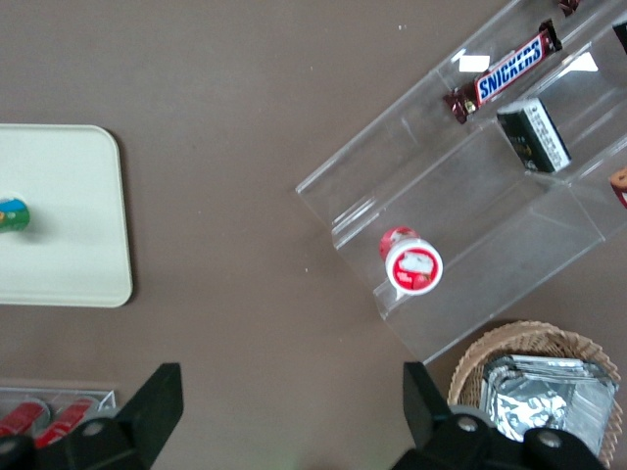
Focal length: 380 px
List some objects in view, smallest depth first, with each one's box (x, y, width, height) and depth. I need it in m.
white and red container: [379, 227, 65, 69], 0.373 m
brown candy bar: [443, 20, 119, 103], 0.456 m
silver foil packet: [480, 355, 137, 100], 0.514 m
green and blue container: [0, 199, 30, 34], 0.527 m
wicker basket: [449, 321, 173, 146], 0.538 m
white tray: [0, 124, 132, 183], 0.561 m
red can: [0, 399, 51, 38], 0.595 m
clear plastic bin: [0, 387, 118, 36], 0.619 m

